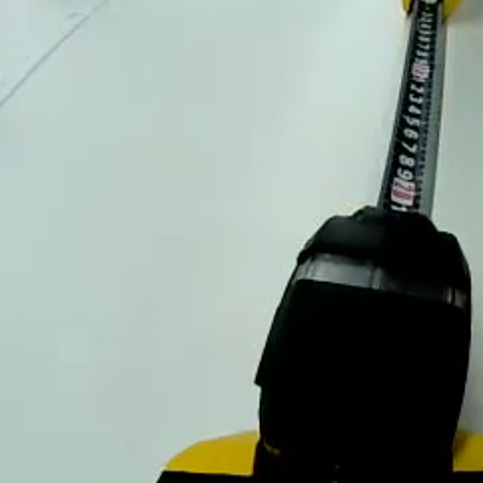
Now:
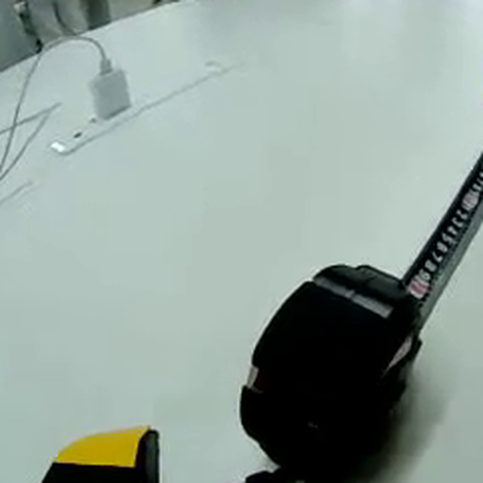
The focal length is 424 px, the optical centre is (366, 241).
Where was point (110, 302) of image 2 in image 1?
[39, 346]
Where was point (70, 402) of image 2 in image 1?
out of view
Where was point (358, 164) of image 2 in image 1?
[270, 65]
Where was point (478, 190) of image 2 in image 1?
[424, 57]
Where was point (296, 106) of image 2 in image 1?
[177, 24]
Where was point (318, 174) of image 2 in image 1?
[227, 90]
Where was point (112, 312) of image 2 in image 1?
[46, 358]
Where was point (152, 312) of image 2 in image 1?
[90, 339]
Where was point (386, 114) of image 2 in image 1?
[283, 3]
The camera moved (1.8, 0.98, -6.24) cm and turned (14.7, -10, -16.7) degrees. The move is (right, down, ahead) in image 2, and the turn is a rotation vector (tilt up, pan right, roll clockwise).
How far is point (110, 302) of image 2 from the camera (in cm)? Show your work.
Match in image 1: (39, 346)
Lens distortion: too large to triangulate
Depth ≈ 23.3 cm
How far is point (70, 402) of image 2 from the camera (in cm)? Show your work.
Match in image 1: out of view, so can't triangulate
Depth ≈ 17.8 cm
